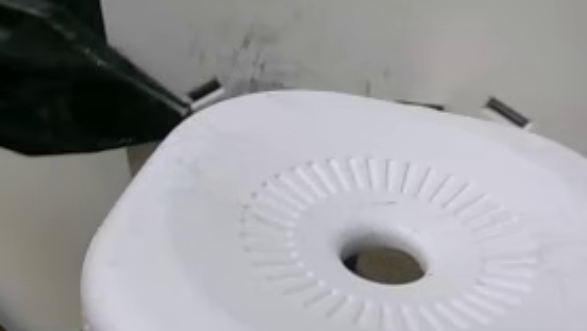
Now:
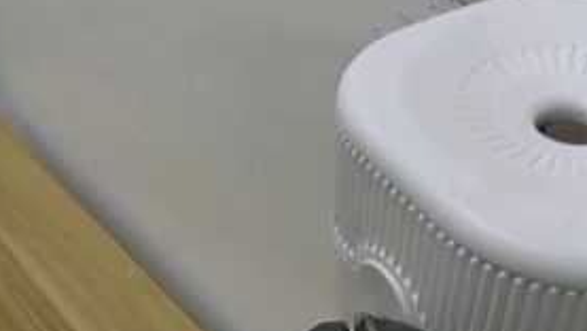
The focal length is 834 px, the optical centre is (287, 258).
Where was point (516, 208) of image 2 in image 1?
moved
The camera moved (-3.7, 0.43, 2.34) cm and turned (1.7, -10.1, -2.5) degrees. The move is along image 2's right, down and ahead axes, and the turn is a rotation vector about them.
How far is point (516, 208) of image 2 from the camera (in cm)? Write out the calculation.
Match in image 1: it moved, so can't triangulate
Depth ~ 9.2 cm
